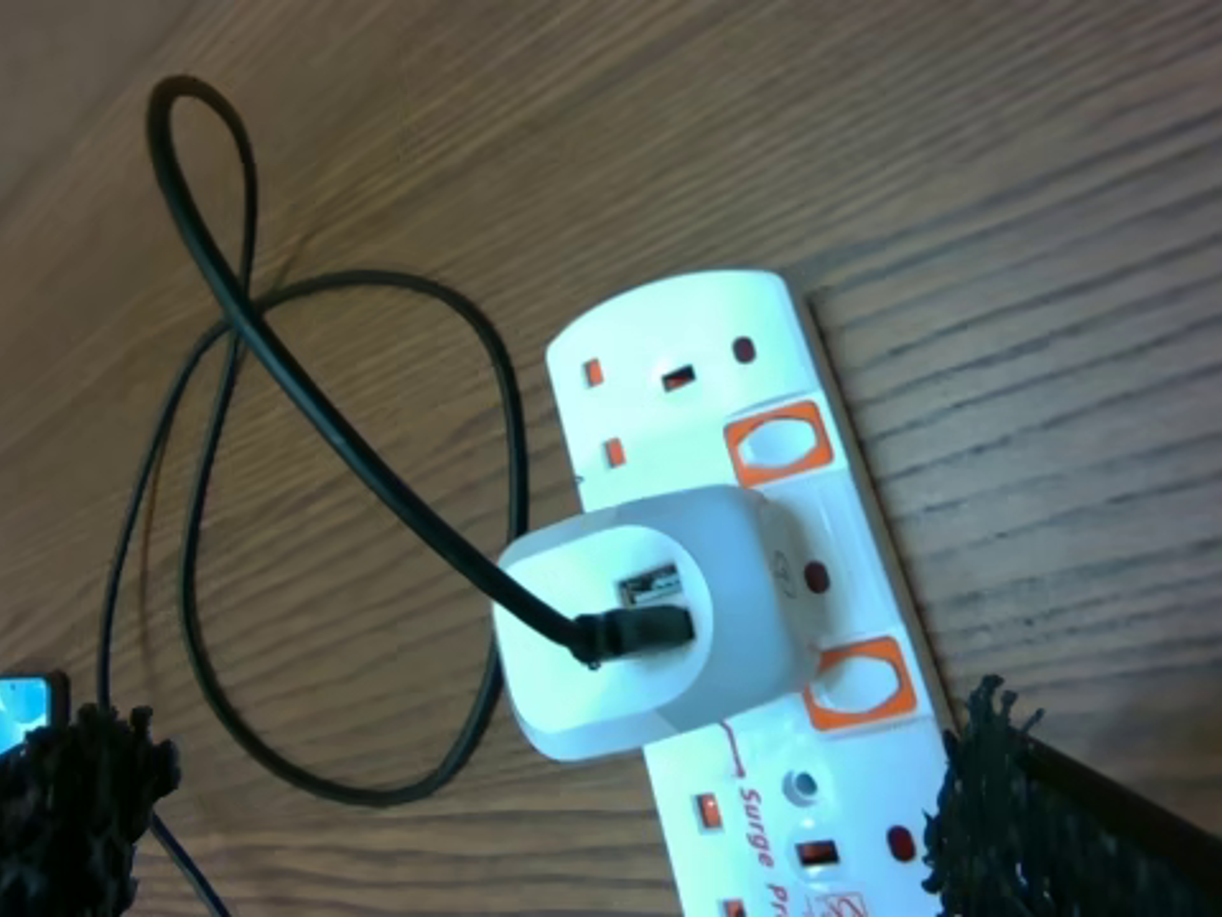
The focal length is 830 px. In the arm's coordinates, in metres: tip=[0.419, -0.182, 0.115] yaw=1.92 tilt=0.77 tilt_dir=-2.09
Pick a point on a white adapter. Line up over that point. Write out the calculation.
White adapter: pixel (693, 548)
Going straight down, the gripper lands at: (753, 687)
Gap right in the picture ≈ -0.010 m
Gap up in the picture ≈ 0.026 m
Picture right, in the arm's axes = (cos(yaw), sin(yaw)) = (cos(1.92), sin(1.92)) = (-0.342, 0.940)
Picture up, in the arm's axes = (-sin(yaw), cos(yaw)) = (-0.940, -0.342)
Move = gap right × picture right + gap up × picture up = -0.010 × (-0.342, 0.940) + 0.026 × (-0.940, -0.342) = (-0.021, -0.018) m
Target = tip + move = (0.419, -0.182) + (-0.021, -0.018) = (0.398, -0.200) m
Length of the move = √((-0.021)² + (-0.018)²) = 0.028 m
Lined up before the move (within 0.02 m)? 0.028 ≥ 0.02, so no
